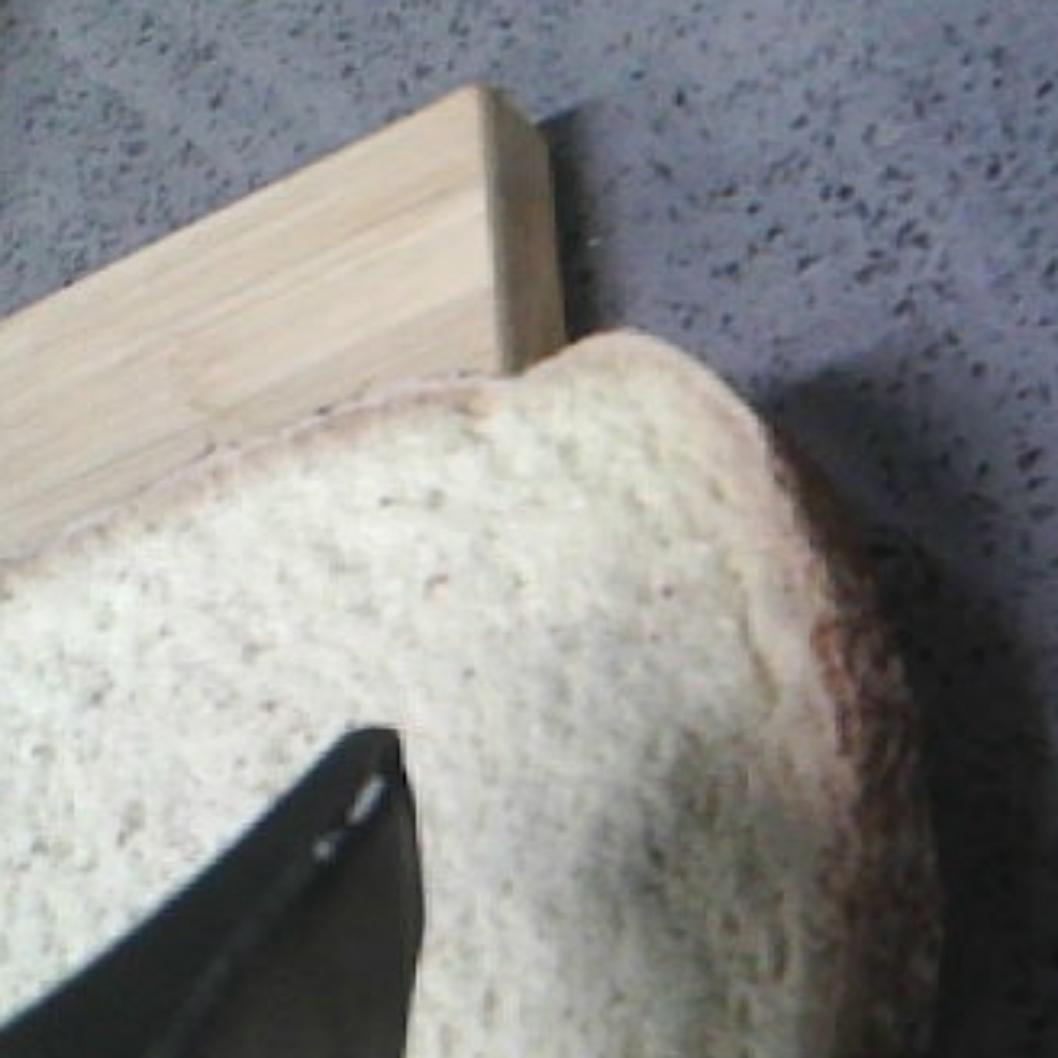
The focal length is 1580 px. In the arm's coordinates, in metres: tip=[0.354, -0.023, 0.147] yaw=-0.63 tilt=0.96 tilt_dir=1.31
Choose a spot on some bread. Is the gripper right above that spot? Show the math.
Bread: at (569, 572)
Where the gripper would land: (904, 883)
Offset right in the picture: about -0.032 m
Offset up in the picture: about 0.034 m
Picture right, in the arm's axes = (cos(yaw), sin(yaw)) = (cos(-0.63), sin(-0.63)) = (0.808, -0.589)
Picture up, in the arm's axes = (-sin(yaw), cos(yaw)) = (0.589, 0.808)
Move = offset right * picture right + offset up * picture up = -0.032 * (0.808, -0.589) + 0.034 * (0.589, 0.808) = (-0.006, 0.046) m
Target = tip + move = (0.354, -0.023) + (-0.006, 0.046) = (0.348, 0.023) m
Length of the move = sqrt((-0.006)^2 + 0.046^2) = 0.046 m
Lined up (within 0.02 m)? 0.046 >= 0.02, so no
